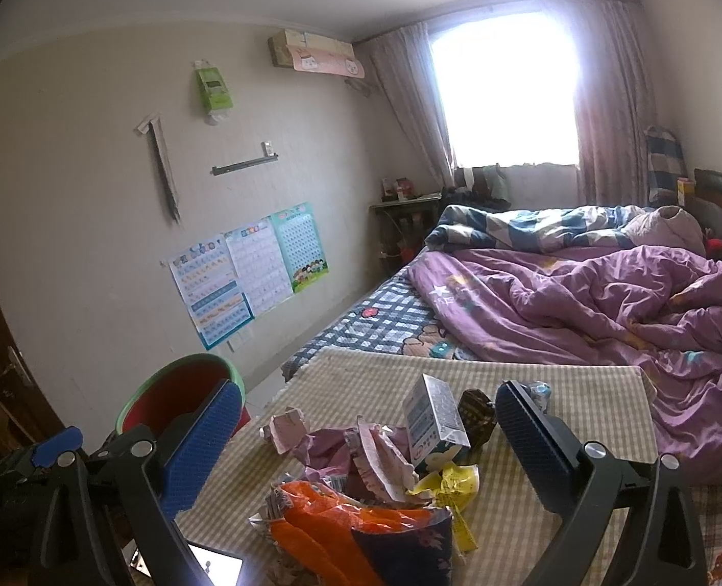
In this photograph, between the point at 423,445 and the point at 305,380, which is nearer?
the point at 423,445

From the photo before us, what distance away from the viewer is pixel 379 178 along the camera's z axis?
3037 millimetres

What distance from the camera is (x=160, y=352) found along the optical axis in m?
1.403

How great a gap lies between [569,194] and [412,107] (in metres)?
1.625

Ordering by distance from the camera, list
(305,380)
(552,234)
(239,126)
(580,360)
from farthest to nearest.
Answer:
(239,126)
(552,234)
(580,360)
(305,380)

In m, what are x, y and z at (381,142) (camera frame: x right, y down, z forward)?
(0.203, -1.531, 2.933)

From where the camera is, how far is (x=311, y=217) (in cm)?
230.0

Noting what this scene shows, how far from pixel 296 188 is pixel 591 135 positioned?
2.411 metres

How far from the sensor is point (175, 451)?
6.8cm

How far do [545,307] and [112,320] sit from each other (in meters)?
1.853

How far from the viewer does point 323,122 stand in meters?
2.348

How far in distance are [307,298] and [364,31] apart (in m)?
2.576

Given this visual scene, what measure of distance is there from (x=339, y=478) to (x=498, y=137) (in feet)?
9.471

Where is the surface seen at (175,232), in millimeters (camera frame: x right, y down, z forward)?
(-998, -329, 1461)

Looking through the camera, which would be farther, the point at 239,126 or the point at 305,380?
the point at 239,126

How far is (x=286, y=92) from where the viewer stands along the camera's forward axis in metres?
1.991

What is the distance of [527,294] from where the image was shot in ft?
3.396

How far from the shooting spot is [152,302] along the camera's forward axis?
1.373 m

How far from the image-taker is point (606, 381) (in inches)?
12.16

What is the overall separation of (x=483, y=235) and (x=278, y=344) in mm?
1489

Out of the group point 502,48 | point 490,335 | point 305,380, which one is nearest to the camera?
point 305,380

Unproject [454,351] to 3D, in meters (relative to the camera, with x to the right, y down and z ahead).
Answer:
(0.317, 0.200, 1.026)

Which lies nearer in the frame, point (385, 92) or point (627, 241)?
point (627, 241)
